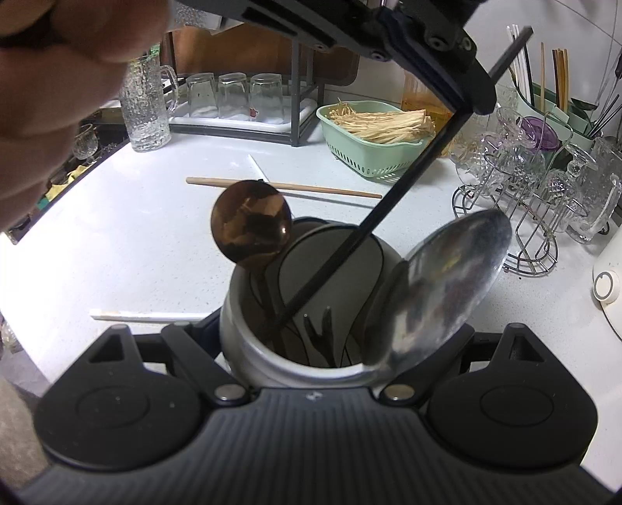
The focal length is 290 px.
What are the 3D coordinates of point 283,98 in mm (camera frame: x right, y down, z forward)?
(-52, -234, 438)

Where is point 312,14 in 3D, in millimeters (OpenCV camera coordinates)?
(-1, -80, 80)

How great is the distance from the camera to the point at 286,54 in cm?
39.7

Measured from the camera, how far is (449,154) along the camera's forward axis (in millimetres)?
420

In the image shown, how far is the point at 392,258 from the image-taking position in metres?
0.101

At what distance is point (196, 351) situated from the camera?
70 millimetres

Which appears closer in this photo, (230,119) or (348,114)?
(348,114)

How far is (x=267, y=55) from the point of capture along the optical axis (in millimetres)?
405

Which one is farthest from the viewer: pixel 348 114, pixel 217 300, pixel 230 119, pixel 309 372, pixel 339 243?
pixel 230 119

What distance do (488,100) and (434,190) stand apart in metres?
0.276

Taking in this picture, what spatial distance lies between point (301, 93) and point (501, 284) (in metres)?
0.358

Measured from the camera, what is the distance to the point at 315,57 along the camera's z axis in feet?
1.260

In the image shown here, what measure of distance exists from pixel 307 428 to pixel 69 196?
47.8 cm

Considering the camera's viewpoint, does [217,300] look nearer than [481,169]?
Yes

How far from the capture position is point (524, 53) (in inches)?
9.79

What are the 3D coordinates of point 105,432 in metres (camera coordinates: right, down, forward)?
(-0.040, 0.037, 0.034)

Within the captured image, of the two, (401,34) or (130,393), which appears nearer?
(130,393)

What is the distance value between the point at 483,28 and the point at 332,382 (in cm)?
52.9

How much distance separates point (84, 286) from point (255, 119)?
35.2cm

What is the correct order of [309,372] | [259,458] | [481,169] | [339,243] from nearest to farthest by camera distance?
[259,458] → [309,372] → [339,243] → [481,169]

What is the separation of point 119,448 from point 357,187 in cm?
34.4

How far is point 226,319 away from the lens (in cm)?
8.6

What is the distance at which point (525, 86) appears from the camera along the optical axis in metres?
0.283
